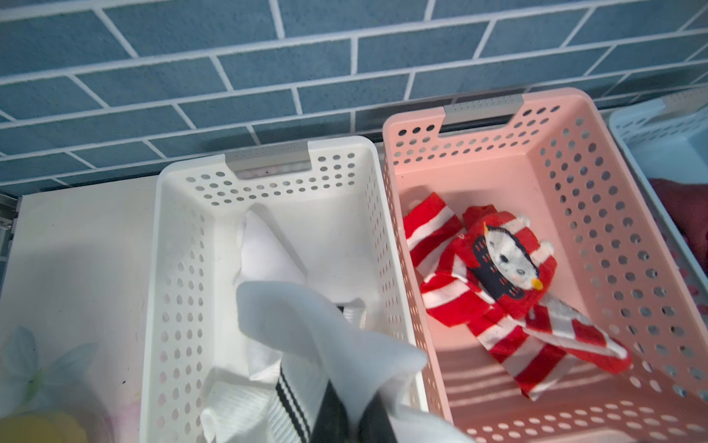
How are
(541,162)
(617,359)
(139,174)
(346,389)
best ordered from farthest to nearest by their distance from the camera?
(139,174)
(541,162)
(617,359)
(346,389)

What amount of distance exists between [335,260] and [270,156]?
128mm

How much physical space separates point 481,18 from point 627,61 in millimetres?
217

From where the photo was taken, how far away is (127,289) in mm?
296

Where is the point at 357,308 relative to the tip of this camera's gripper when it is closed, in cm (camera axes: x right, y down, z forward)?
(1.3, 2.4, 18.0)

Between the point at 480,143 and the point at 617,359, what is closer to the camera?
the point at 617,359

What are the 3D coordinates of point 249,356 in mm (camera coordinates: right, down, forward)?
(-102, 117, 262)

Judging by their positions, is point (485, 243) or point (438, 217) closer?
point (485, 243)

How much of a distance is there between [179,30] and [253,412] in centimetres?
32.0

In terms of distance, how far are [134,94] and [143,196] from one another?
0.129 metres

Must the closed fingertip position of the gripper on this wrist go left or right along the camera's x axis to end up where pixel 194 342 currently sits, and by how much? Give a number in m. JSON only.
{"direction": "left", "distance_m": 0.151}

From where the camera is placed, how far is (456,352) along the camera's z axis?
10.34 inches

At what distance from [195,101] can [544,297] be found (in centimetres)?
38.9

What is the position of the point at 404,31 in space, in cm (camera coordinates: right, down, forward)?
(5.3, -17.4, 22.5)

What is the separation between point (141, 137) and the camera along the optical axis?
0.292m

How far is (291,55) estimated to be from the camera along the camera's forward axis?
0.755ft

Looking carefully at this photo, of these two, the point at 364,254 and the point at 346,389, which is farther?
the point at 364,254

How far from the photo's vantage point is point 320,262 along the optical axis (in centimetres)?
29.4

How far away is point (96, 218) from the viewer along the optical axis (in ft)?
1.050

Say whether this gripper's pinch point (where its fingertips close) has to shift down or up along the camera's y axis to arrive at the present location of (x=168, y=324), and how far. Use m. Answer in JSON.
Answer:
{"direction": "down", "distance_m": 0.021}

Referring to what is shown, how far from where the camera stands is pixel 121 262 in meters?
0.305

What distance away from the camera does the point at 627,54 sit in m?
0.281

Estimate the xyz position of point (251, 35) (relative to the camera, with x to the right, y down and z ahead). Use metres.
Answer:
(-0.080, -0.160, 0.211)

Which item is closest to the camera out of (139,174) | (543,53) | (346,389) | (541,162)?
(346,389)

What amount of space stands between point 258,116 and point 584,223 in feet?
1.228

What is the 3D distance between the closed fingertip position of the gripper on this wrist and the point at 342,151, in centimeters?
20.2

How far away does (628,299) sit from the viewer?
9.00 inches
